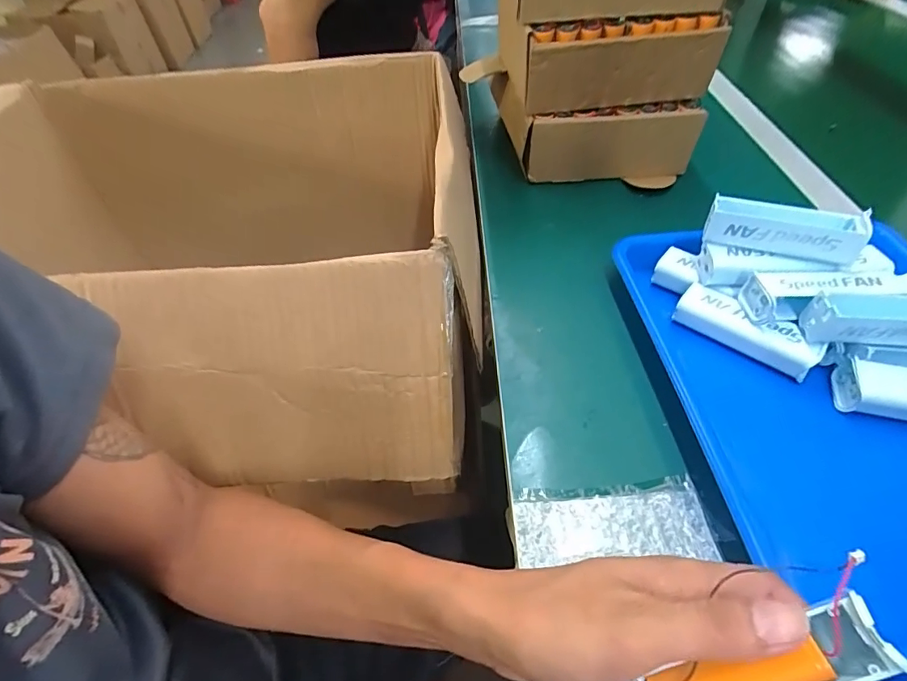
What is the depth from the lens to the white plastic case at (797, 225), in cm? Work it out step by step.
Edges: (705, 221), (870, 239)
True size across the view ≈ 12.6 cm
Size in pixels = √((870 - 705)² + (239 - 221)²) = 166 px
Focal length ≈ 460 px
Depth = focal length · true size / size in pixels = 460 · 12.6 / 166 = 34.9 cm
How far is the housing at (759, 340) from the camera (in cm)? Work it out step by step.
Edges: (682, 297), (818, 363)
True size across the view ≈ 11.8 cm
Size in pixels = √((818 - 682)² + (363 - 297)²) = 151 px
Depth = focal length · true size / size in pixels = 460 · 11.8 / 151 = 35.9 cm
